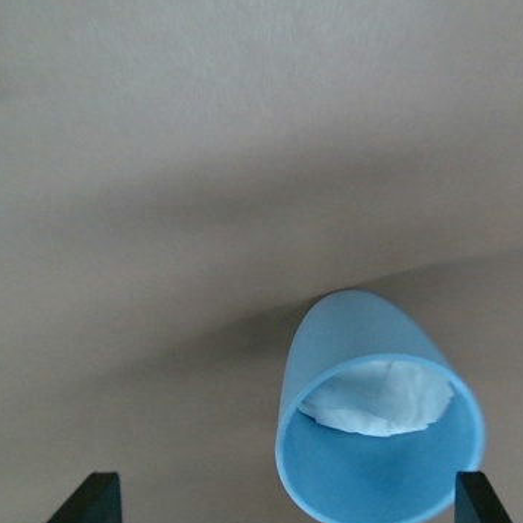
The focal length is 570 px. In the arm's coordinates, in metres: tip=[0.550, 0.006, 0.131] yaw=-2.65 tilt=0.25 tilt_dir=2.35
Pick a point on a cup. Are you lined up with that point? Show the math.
Cup: pixel (365, 484)
Spot straight below the gripper: (287, 388)
Gap right in the image ≈ 0.032 m
Gap up in the image ≈ -0.060 m
Image right, in the arm's axes = (cos(yaw), sin(yaw)) = (cos(-2.65), sin(-2.65)) = (-0.882, -0.472)
Image up, in the arm's axes = (-sin(yaw), cos(yaw)) = (0.472, -0.882)
Move = gap right × image right + gap up × image up = 0.032 × (-0.882, -0.472) + (-0.060) × (0.472, -0.882) = (-0.057, 0.038) m
New position = tip + move = (0.550, 0.006) + (-0.057, 0.038) = (0.493, 0.044) m
Distance to move = √((-0.057)² + 0.038²) = 0.069 m
Lined up (within 0.02 m)? 0.069 ≥ 0.02, so no
